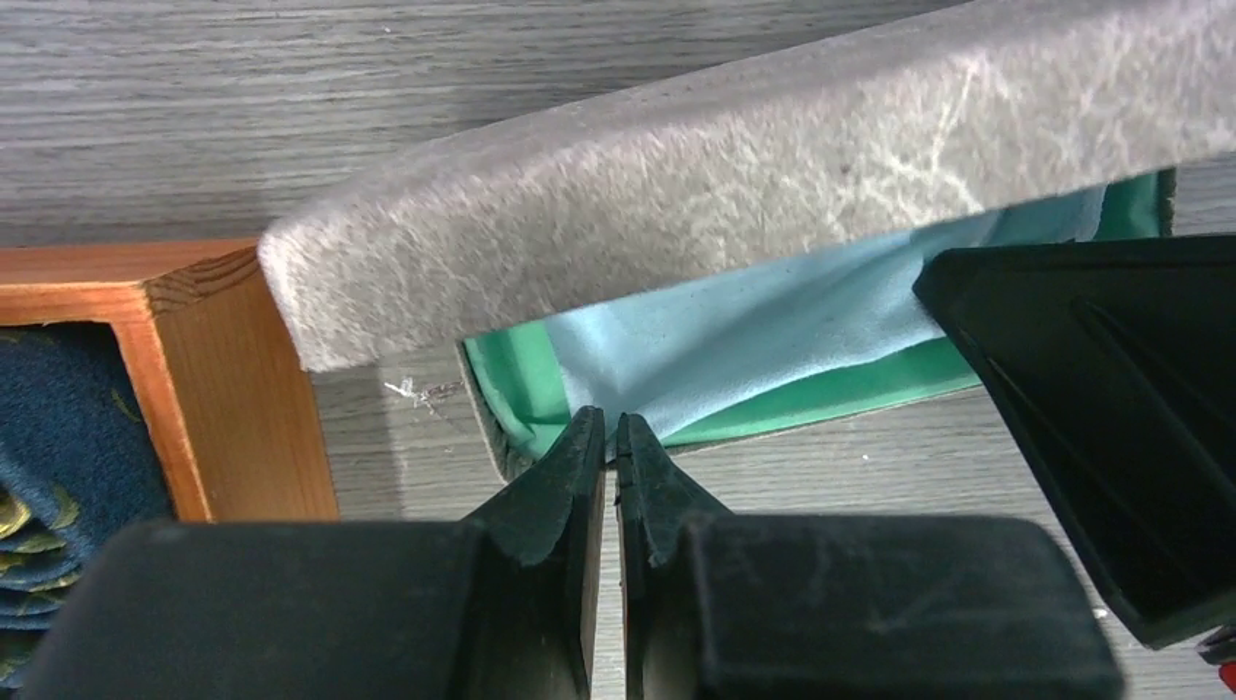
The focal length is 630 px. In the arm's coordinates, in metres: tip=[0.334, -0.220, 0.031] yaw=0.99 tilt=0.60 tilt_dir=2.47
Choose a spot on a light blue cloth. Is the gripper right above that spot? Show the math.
Light blue cloth: pixel (675, 350)
Where the gripper would land: (604, 406)
Error right in the image ≈ 0.016 m
Error up in the image ≈ 0.017 m
Image right, in the arm's axes = (cos(yaw), sin(yaw)) = (cos(0.99), sin(0.99)) = (0.549, 0.836)
Image up, in the arm's axes = (-sin(yaw), cos(yaw)) = (-0.836, 0.549)
Move = error right * image right + error up * image up = 0.016 * (0.549, 0.836) + 0.017 * (-0.836, 0.549) = (-0.005, 0.023) m
New position = tip + move = (0.334, -0.220) + (-0.005, 0.023) = (0.329, -0.197) m
Distance to move = sqrt((-0.005)^2 + 0.023^2) = 0.024 m
Lined up (within 0.02 m)? 0.024 >= 0.02, so no
